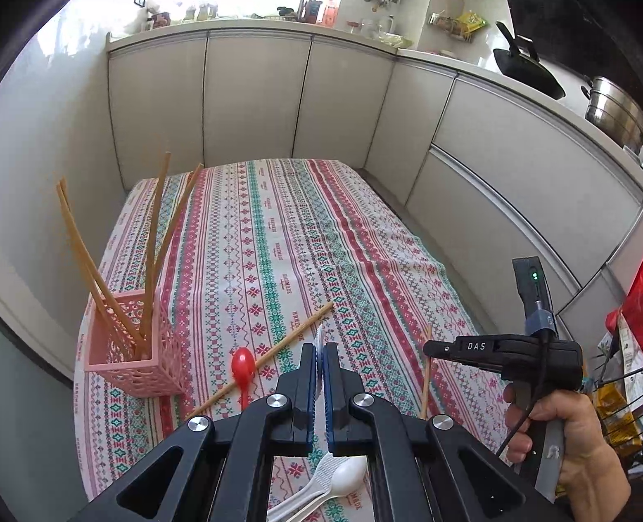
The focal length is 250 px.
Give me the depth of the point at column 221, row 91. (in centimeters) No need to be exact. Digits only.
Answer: 78
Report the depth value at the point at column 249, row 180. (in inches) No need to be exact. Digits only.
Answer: 22
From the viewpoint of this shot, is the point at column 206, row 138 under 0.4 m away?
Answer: No
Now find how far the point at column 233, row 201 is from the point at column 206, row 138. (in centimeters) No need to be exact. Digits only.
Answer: 65
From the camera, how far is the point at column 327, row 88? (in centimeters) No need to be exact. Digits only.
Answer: 92
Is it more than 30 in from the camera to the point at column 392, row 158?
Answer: Yes
